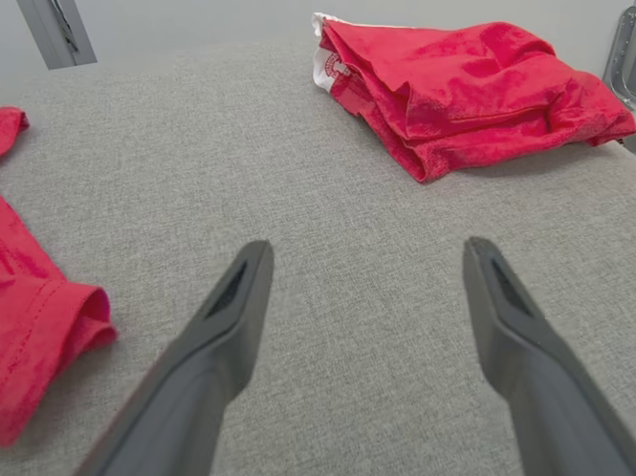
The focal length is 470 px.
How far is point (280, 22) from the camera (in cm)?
67.8
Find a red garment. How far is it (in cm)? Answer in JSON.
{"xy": [470, 98], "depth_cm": 26.9}
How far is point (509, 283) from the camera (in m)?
0.090
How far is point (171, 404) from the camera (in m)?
0.069
